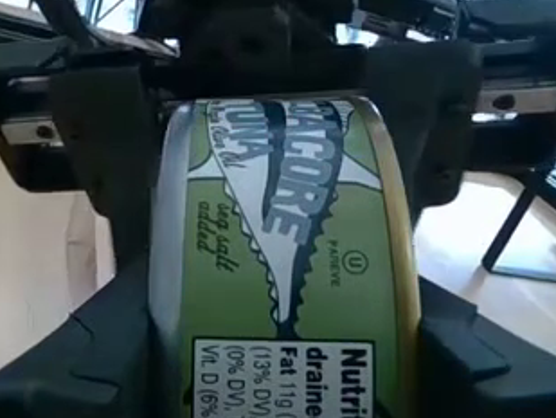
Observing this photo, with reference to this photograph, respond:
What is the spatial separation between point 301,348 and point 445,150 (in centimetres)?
10.8

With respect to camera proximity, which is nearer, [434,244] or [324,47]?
[324,47]

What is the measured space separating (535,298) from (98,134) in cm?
38.1

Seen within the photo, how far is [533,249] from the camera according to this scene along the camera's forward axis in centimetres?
53.3

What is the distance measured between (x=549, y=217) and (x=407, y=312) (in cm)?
61.6

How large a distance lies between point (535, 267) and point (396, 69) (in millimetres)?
396

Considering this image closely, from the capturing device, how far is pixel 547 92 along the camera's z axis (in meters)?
0.169

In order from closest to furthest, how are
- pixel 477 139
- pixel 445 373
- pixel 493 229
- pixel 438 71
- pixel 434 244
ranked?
pixel 445 373 → pixel 438 71 → pixel 477 139 → pixel 434 244 → pixel 493 229

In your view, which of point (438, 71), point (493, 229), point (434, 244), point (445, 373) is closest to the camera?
point (445, 373)

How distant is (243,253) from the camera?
79mm

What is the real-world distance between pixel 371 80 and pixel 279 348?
95 mm

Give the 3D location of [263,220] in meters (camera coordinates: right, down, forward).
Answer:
(-0.002, 0.002, 0.082)

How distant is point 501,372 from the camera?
0.065 metres

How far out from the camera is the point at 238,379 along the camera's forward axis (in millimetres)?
74

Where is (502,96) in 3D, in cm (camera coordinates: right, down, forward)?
(6.2, -3.2, 17.0)

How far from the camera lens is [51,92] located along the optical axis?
0.503 feet

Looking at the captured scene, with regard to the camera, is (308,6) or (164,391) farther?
(308,6)

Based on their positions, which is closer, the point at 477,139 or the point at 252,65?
the point at 252,65

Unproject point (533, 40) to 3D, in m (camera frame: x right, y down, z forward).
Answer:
(0.066, -0.044, 0.158)

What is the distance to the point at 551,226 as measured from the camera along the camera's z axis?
608 millimetres

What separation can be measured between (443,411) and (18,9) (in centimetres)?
53.8

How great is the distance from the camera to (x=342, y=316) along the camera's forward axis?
77mm

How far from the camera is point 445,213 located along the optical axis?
1.739ft
